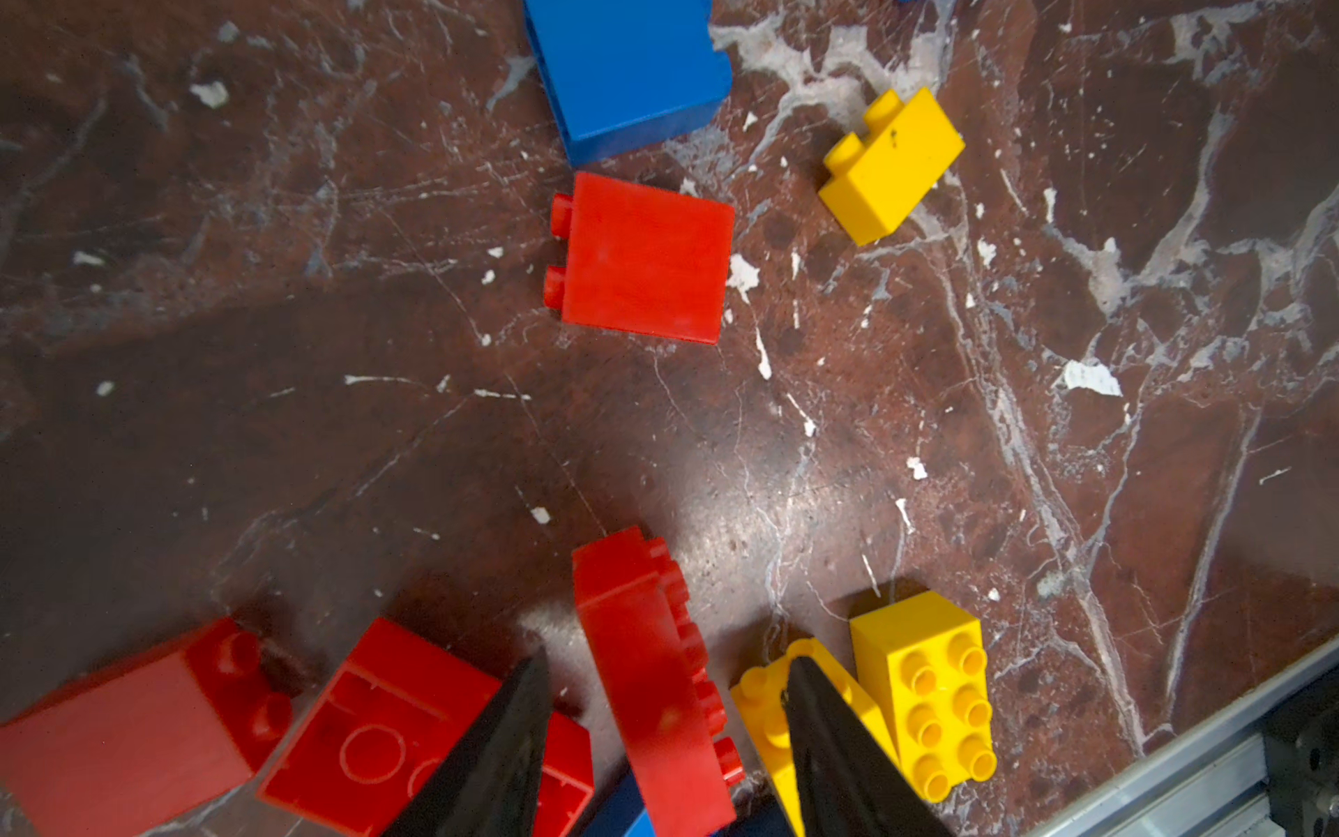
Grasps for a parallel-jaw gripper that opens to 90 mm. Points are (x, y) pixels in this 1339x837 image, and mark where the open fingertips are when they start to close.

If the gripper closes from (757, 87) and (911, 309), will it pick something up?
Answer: Yes

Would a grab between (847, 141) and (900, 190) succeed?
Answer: No

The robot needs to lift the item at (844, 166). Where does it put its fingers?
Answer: [[818, 95], [921, 234]]

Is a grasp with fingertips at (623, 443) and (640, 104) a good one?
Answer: No

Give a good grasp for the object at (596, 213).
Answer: [[499, 241], [752, 293]]

